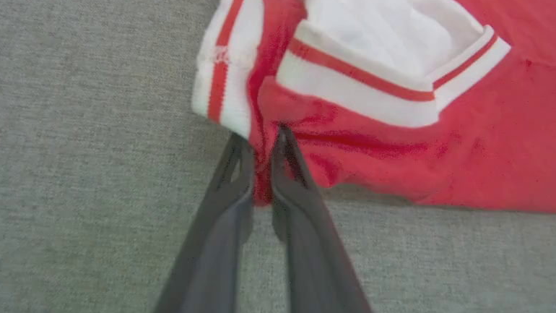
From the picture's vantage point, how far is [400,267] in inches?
5.62

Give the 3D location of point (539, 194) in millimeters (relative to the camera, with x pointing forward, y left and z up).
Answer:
(165, -116, -17)

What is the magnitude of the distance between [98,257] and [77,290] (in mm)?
12

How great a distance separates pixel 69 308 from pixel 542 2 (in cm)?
29.8

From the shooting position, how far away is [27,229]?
4.56 inches

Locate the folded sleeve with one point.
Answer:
(367, 8)

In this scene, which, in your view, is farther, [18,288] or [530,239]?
[530,239]

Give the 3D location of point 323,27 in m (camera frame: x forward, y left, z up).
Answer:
(0.103, -0.014, 0.039)

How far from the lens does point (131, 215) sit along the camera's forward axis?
0.125m

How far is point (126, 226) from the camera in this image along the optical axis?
0.124m

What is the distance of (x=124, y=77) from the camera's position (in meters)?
0.138

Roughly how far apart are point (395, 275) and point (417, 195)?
3.1cm

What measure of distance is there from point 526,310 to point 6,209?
0.200 meters

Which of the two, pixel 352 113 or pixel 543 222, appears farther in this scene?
pixel 543 222

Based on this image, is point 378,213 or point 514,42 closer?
point 378,213

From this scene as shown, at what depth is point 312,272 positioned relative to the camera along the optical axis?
0.220ft

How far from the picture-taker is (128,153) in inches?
5.12

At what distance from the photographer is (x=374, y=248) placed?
14.2cm
